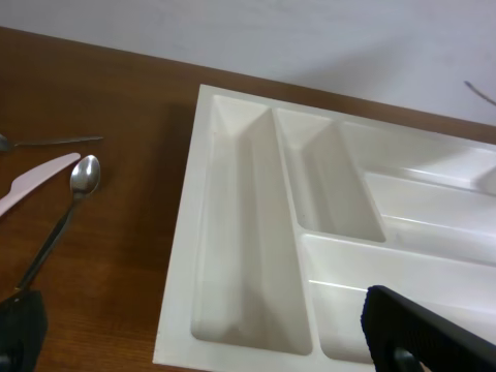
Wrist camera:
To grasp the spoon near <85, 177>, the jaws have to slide left.
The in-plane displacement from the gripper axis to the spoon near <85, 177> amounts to 11.1 cm to the left and 5.5 cm down.
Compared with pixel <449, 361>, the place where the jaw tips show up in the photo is higher.
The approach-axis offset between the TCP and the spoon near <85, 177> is 20.9 cm.
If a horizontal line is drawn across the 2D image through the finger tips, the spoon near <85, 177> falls above it.
